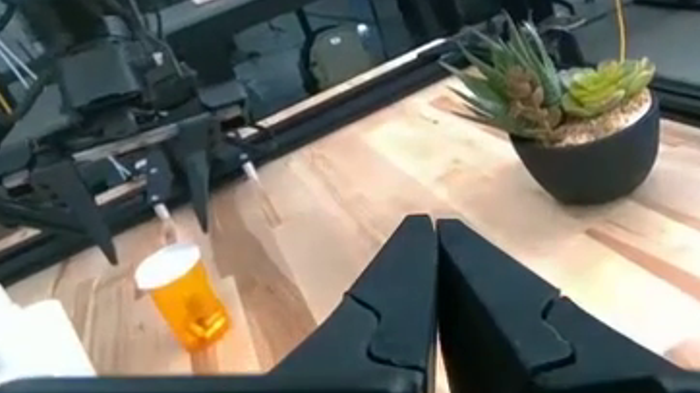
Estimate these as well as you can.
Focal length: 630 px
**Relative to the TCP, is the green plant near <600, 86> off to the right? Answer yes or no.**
yes

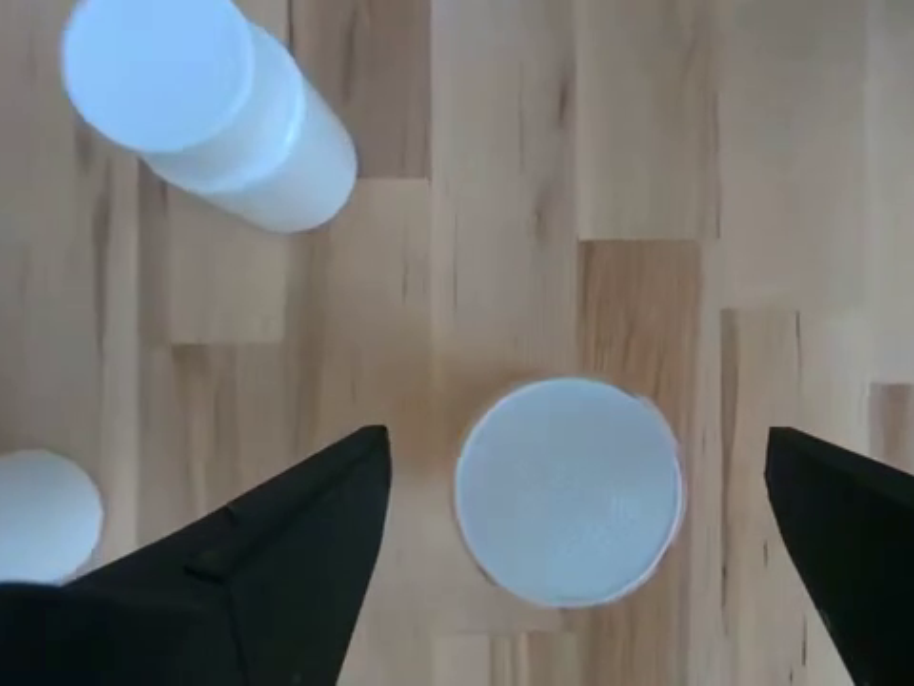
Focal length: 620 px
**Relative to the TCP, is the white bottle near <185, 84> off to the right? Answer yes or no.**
no

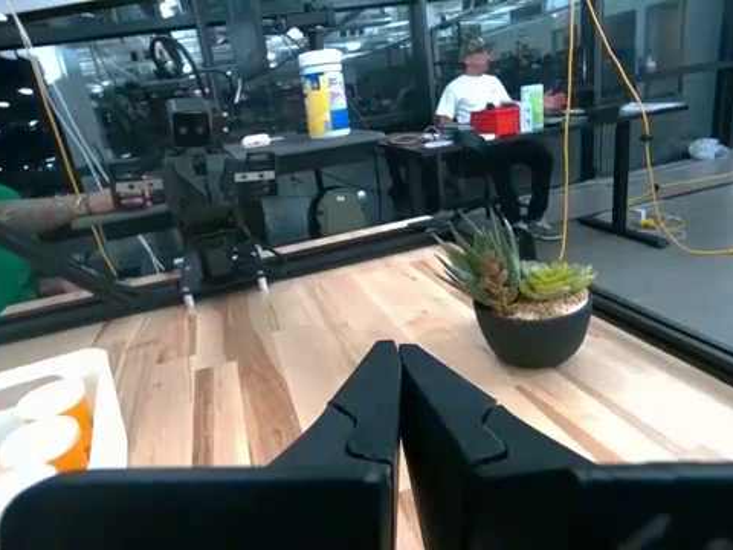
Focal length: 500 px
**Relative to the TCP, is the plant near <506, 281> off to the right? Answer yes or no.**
yes

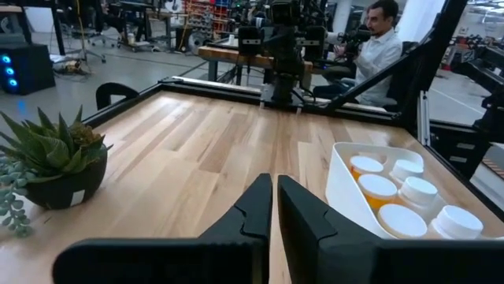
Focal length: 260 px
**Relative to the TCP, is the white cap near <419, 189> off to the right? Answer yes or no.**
yes

